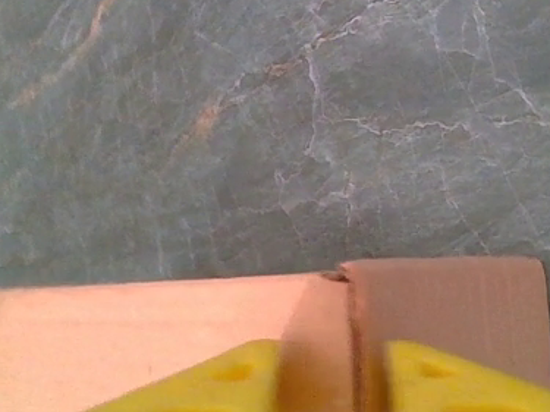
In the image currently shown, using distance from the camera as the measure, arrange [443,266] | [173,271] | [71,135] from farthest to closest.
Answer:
[71,135] → [173,271] → [443,266]

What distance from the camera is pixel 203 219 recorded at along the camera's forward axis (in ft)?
0.855

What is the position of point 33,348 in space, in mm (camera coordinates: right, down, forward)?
(-63, 37, 160)

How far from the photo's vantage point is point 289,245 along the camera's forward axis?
0.228 metres

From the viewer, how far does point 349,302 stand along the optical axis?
0.308ft

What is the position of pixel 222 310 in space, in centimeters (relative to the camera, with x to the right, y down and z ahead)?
(-1.0, 2.0, 11.5)

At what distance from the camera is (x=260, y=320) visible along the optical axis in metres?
0.107

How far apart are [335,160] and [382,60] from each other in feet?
0.135

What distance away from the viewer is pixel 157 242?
280 mm

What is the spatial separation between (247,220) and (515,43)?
127 mm

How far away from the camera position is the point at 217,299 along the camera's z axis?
0.383ft

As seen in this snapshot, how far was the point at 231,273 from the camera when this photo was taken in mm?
248

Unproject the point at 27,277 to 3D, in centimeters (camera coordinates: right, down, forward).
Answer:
(-14.3, 4.1, 35.4)

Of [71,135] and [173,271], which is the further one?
[71,135]

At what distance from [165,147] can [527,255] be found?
0.578 ft

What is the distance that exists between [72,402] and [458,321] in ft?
0.302

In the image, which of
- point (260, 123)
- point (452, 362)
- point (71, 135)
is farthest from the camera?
point (71, 135)

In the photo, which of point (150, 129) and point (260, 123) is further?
point (150, 129)

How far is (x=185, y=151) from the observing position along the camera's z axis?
0.270 m

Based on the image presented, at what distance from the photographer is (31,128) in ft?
1.189

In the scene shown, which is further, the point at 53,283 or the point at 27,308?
the point at 53,283

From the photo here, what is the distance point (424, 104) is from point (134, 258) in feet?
0.545

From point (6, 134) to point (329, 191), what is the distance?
0.256 metres
